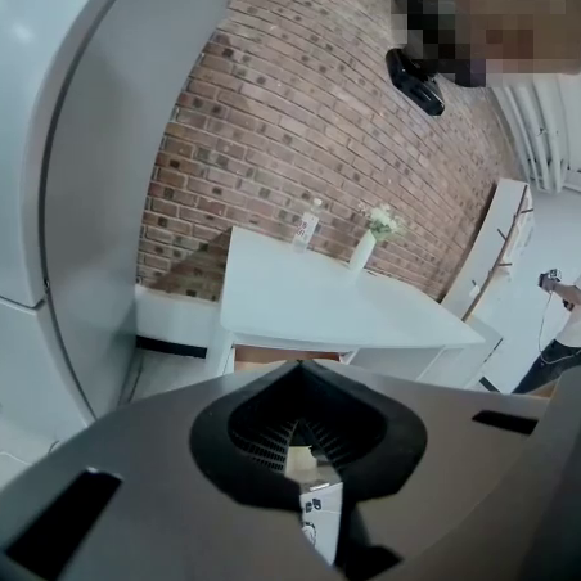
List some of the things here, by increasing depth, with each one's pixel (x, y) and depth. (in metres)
- clear bottle: [309, 221]; 0.724 m
- white flower vase: [366, 244]; 0.822 m

